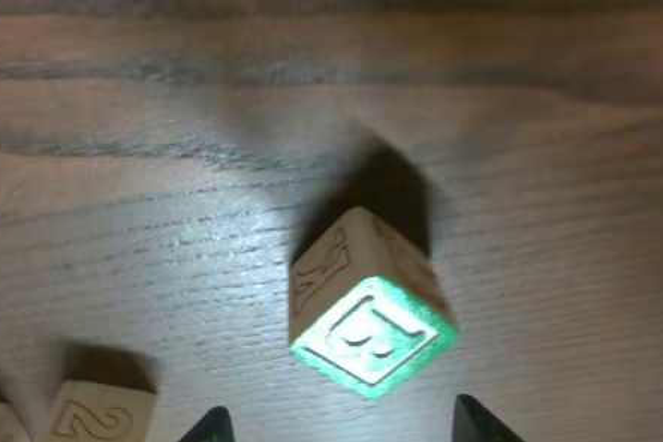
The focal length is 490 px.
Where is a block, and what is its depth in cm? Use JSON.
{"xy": [371, 316], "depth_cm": 10.6}
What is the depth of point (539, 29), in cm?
10.5
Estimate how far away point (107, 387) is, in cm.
15.7
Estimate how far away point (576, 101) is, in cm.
11.5
